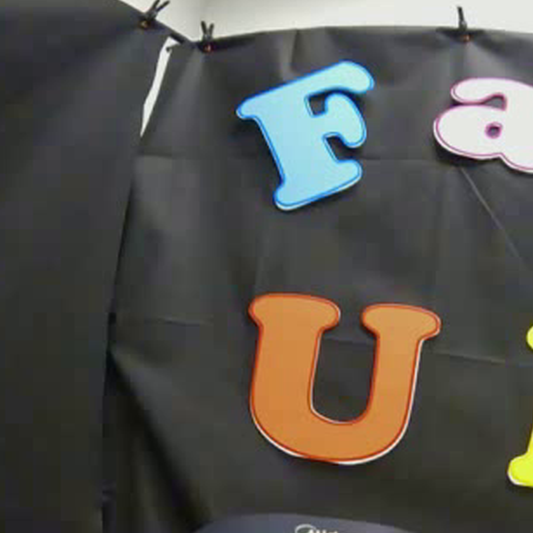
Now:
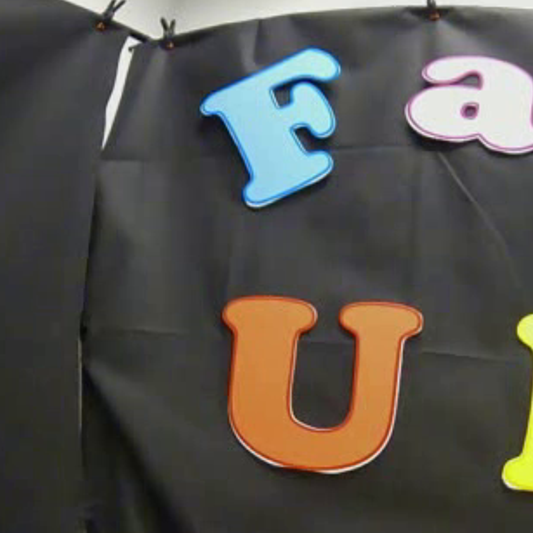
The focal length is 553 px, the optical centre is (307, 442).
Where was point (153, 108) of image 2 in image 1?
[189, 108]
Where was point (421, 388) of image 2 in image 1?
[435, 387]
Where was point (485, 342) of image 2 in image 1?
[497, 347]
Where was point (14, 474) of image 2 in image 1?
[37, 453]
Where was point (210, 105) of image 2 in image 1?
[247, 109]
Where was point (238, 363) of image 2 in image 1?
[262, 356]
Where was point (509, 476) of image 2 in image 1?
[514, 473]
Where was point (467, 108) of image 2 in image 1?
[491, 128]
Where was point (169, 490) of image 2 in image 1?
[187, 476]
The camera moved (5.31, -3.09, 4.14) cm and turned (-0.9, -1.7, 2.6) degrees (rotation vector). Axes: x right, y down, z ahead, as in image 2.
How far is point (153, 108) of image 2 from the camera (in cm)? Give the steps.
In image 1: (189, 108)
Lens distortion: too large to triangulate
Estimated depth: about 85.0 cm
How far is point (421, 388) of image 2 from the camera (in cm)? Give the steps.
In image 1: (435, 387)
Lens distortion: too large to triangulate
Estimated depth: about 79.1 cm
